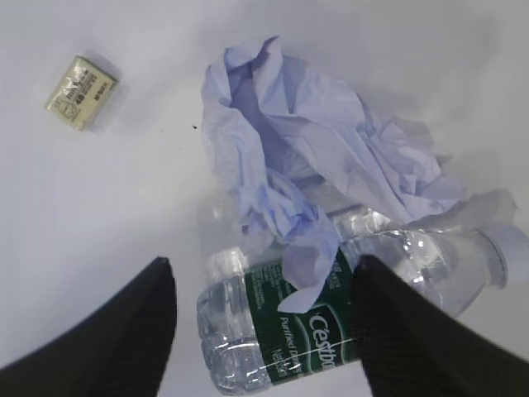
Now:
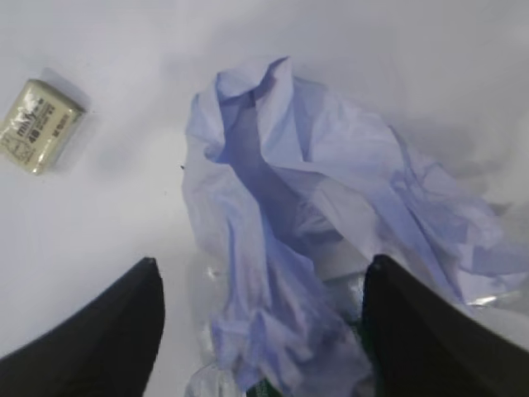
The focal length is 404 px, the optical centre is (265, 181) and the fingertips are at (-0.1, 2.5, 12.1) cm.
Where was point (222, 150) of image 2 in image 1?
[230, 103]
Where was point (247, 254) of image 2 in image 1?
[251, 164]
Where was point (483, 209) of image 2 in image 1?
[426, 154]
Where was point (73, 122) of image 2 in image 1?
[109, 90]
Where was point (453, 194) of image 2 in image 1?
[404, 140]
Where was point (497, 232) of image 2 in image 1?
[436, 170]
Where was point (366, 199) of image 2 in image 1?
[337, 139]
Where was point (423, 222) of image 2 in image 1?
[380, 158]
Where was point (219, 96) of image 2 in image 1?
[226, 65]
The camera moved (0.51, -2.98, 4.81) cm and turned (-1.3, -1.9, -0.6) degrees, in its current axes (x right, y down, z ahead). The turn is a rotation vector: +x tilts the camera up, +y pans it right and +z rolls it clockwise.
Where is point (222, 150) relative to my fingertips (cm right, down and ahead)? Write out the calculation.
In image 1: (230, 103)
Lens distortion: small
Without the rotation = (230, 103) rotated by (1.3, 1.9, 0.6) degrees = (244, 93)
Disparity in y = 93 − 150 = -57 px
Pixels from centre = 93 − 181 = -88 px
Depth = (focal length × move down − pixels from centre × move ahead) / disparity = (404 × (-2.98) − (-88) × 4.81) / (-57) = (-1203.92 − (-423.28)) / (-57) = -780.64 / (-57) = 13.7 cm
Right of the camera = (x − centre x) × depth / focal length = (222 − 265) × 13.7 / 404 = -1.5 cm
Down from the camera = (y − centre y) × depth / focal length = (150 − 181) × 13.7 / 404 = -1.1 cm
From the fingertips = (right, down, depth) − fingertips = (-1.5, -1.1, 13.7) − (-0.1, 2.5, 12.1) = (-1.4, -3.6, 1.6) cm
Between the fingers? no
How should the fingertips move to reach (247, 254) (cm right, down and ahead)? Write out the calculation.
In image 1: (251, 164)
Lens distortion: small
Without the rotation = (251, 164) rotated by (1.3, 1.9, 0.6) degrees = (265, 155)
Disparity in y = 155 − 254 = -99 px
Pixels from centre = 155 − 181 = -26 px
Depth = (focal length × move down − pixels from centre × move ahead) / disparity = (404 × (-2.98) − (-26) × 4.81) / (-99) = (-1203.92 − (-125.06)) / (-99) = -1078.86 / (-99) = 10.9 cm
Right of the camera = (x − centre x) × depth / focal length = (247 − 265) × 10.9 / 404 = -0.5 cm
Down from the camera = (y − centre y) × depth / focal length = (254 − 181) × 10.9 / 404 = 2.0 cm
From the fingertips = (right, down, depth) − fingertips = (-0.5, 2.0, 10.9) − (-0.1, 2.5, 12.1) = (-0.4, -0.5, -1.2) cm
Between the fingers? maybe
